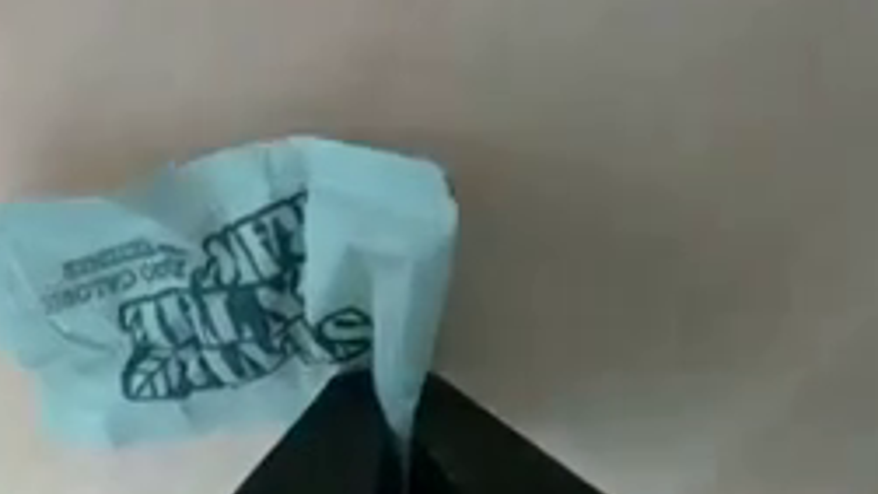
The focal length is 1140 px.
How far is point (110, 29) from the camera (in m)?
0.109
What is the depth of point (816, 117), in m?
0.088
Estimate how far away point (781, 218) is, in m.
0.092
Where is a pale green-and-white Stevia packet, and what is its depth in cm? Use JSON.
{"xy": [190, 292], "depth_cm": 11.5}
